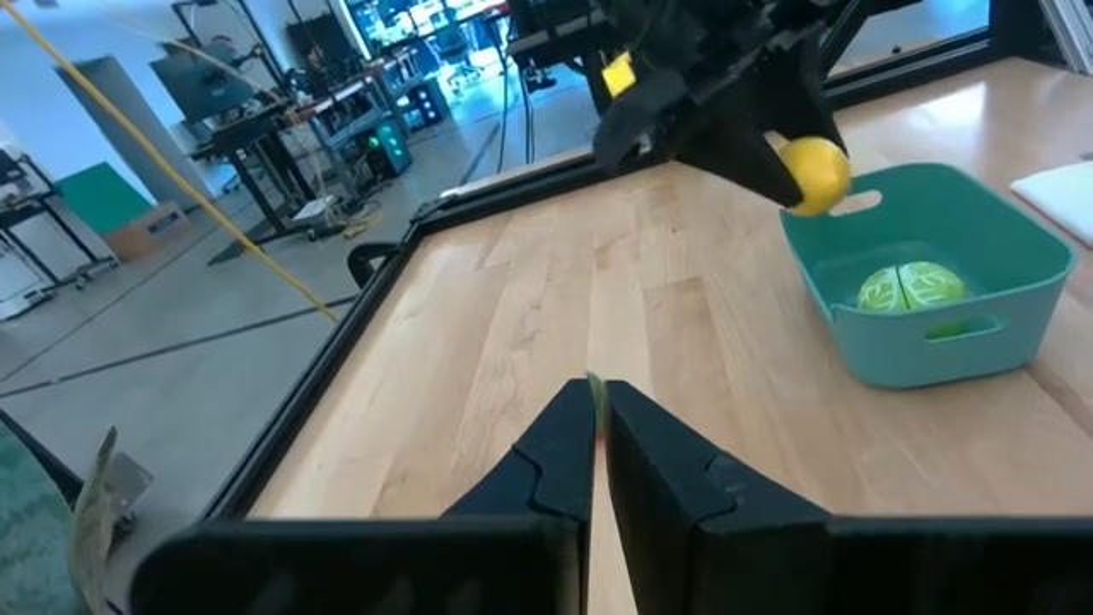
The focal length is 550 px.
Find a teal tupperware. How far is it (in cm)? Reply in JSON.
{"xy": [943, 221], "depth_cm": 34.4}
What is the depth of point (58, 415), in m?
3.127
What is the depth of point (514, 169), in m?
0.823
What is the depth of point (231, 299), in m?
3.764
